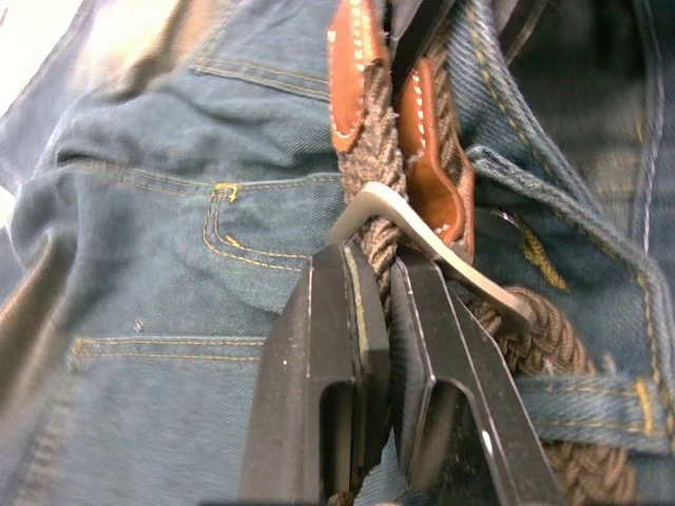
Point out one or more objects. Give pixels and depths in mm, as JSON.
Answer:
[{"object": "silver buckle", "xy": [370, 199], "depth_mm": 90}, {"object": "braided belt", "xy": [374, 158], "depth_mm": 94}]

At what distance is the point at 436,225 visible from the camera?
0.301ft

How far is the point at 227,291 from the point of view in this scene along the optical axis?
0.186 m

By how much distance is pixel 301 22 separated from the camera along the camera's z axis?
21.5 cm

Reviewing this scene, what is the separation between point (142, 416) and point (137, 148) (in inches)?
5.57

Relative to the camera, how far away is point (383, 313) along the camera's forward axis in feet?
0.231

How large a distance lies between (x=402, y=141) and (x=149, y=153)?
0.180 metres

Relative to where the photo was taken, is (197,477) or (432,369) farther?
(197,477)

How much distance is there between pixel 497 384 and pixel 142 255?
0.204m

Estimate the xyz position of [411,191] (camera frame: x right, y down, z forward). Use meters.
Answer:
(0.018, -0.013, 0.095)

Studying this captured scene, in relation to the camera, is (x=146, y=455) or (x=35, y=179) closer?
(x=146, y=455)

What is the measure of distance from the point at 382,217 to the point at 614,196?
8.3cm

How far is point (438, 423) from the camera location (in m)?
0.062

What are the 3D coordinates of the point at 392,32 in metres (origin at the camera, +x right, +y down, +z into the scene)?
(0.014, -0.051, 0.097)

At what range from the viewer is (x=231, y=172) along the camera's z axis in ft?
0.660

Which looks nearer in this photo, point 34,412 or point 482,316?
point 482,316

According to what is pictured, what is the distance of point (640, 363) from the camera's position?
95 millimetres

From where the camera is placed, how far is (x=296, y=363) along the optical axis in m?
0.062
